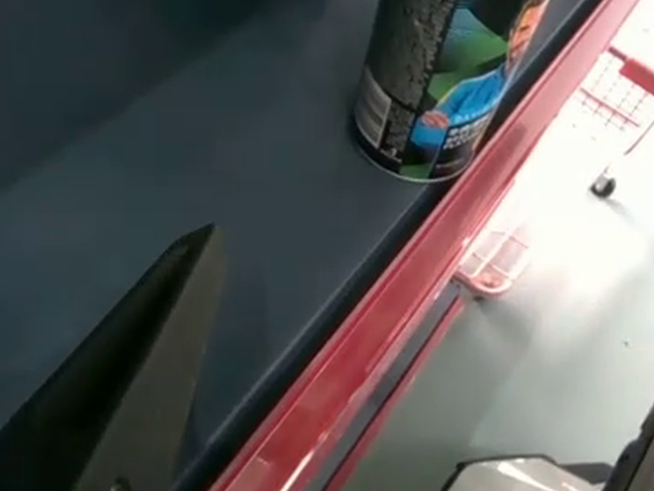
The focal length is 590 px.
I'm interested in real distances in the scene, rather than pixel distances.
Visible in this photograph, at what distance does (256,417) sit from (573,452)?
111.7 cm

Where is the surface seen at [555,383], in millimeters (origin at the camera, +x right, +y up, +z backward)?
(493, -298, -1216)

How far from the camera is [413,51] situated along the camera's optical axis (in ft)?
0.805

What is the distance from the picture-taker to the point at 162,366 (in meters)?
0.097

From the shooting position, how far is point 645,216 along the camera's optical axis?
1447 mm

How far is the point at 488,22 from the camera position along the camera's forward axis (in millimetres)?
227

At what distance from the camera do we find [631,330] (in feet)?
4.239

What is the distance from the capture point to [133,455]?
8.6 cm

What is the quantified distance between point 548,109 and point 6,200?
288 mm

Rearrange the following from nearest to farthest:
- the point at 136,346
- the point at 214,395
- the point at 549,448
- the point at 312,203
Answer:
the point at 136,346
the point at 214,395
the point at 312,203
the point at 549,448

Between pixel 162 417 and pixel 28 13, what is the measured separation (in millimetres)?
291

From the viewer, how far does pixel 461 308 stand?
1.237 meters

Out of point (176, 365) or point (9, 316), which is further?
point (9, 316)

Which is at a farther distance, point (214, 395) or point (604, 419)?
point (604, 419)

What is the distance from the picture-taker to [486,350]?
4.048 ft

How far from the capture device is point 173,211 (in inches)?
10.65

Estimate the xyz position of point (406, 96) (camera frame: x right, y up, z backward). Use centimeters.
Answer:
(3.6, 6.5, -26.3)

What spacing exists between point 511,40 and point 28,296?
0.216 m

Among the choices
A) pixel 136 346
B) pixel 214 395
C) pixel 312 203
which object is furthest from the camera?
pixel 312 203

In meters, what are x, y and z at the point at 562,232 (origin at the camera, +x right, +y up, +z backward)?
(0.576, 0.031, -1.392)

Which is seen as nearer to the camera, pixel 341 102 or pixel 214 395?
pixel 214 395

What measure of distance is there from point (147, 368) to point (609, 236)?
4.939 ft

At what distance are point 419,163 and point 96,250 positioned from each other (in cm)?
14.8
